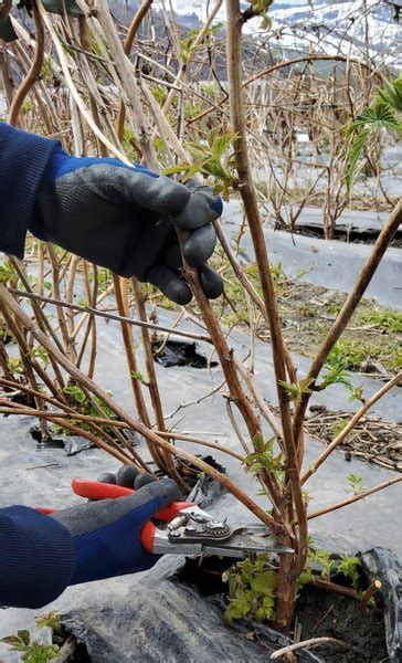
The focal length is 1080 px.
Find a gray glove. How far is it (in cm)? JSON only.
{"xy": [129, 220], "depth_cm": 89.3}
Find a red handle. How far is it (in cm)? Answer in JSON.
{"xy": [123, 492], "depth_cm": 96.4}
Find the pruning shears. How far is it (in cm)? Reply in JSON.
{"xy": [189, 527], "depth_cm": 89.9}
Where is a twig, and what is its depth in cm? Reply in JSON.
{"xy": [307, 645], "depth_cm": 87.9}
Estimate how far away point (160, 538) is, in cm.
89.3
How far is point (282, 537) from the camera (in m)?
0.88
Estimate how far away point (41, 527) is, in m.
0.86
